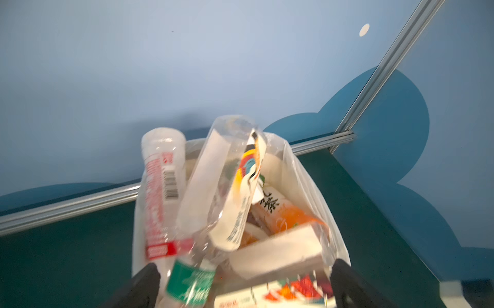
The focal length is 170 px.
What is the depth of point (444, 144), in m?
0.46
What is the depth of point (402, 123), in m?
0.53
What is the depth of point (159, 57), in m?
0.28
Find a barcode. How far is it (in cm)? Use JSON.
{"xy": [170, 189], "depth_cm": 19.7}
